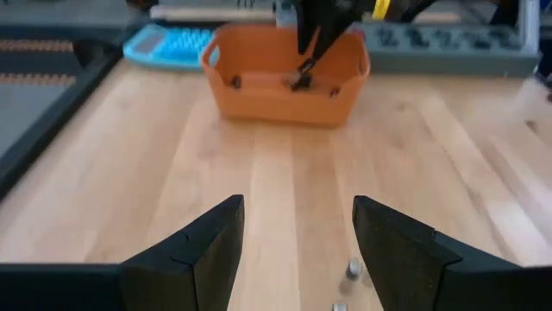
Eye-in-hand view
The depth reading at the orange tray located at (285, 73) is 43.1 centimeters.
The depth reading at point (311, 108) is 34.7 centimeters.
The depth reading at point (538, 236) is 26.8 centimeters.
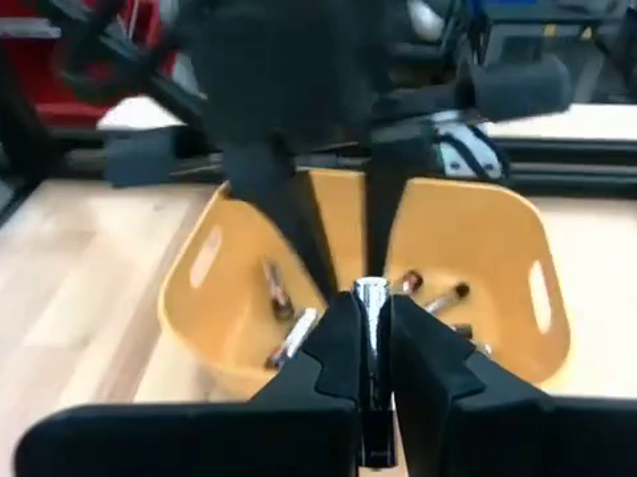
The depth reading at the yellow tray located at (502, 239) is 26.7 centimeters.
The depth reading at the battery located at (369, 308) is 9.7 centimeters.
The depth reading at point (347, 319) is 9.1 centimeters.
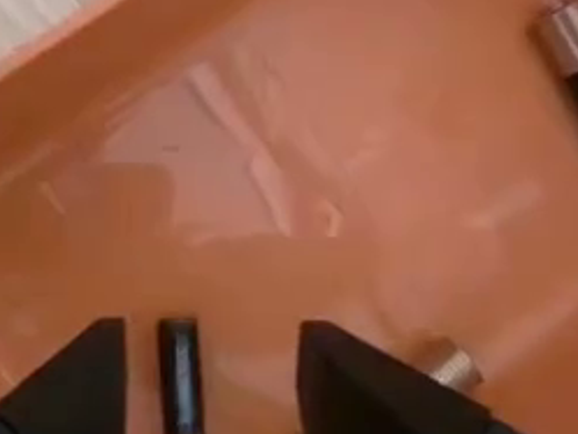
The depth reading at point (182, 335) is 18.3 centimeters.
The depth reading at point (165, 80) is 18.6 centimeters.
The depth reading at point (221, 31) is 18.9 centimeters.
